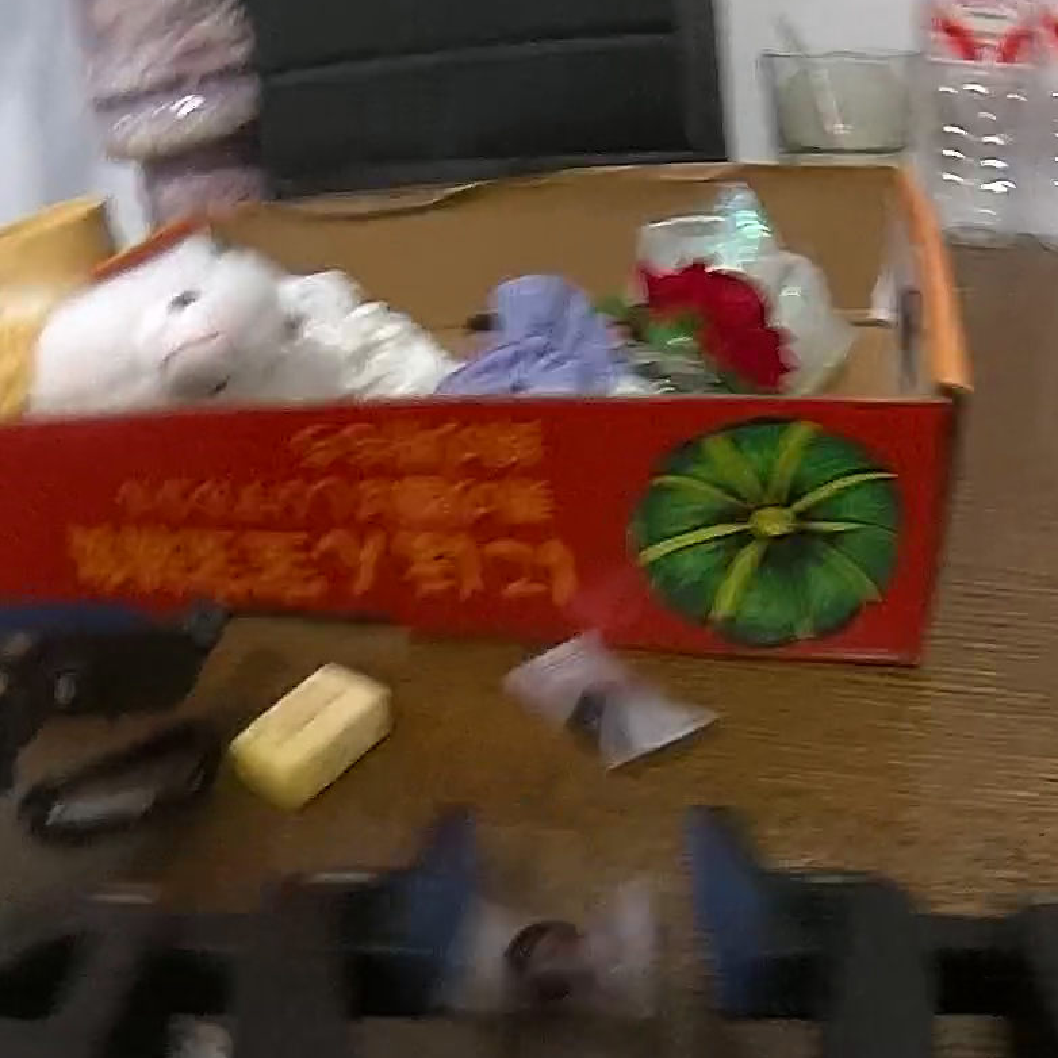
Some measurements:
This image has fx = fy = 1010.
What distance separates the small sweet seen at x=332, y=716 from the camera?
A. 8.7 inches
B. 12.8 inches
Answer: A. 8.7 inches
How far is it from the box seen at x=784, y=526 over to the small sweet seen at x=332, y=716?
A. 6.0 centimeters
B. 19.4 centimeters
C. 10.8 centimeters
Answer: C. 10.8 centimeters
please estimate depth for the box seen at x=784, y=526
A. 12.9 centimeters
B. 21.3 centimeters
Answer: B. 21.3 centimeters
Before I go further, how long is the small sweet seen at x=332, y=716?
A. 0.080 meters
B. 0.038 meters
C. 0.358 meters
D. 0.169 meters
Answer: B. 0.038 meters
